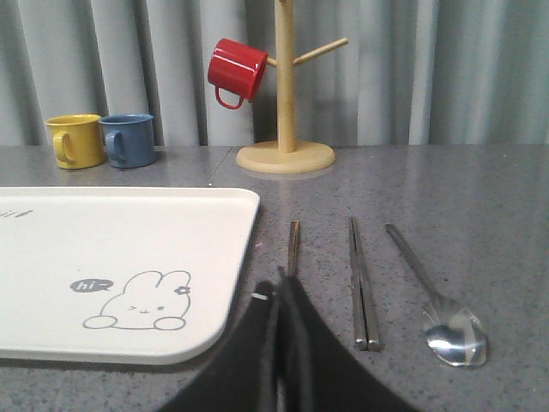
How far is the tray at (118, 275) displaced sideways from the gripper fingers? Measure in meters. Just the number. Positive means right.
-0.124
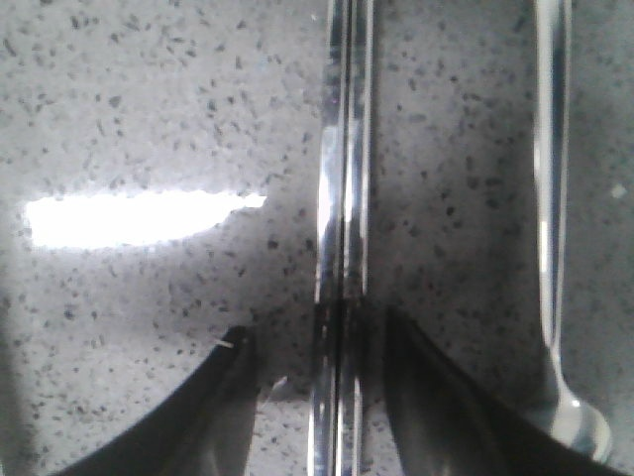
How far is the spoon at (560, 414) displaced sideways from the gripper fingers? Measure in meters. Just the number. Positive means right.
+0.061
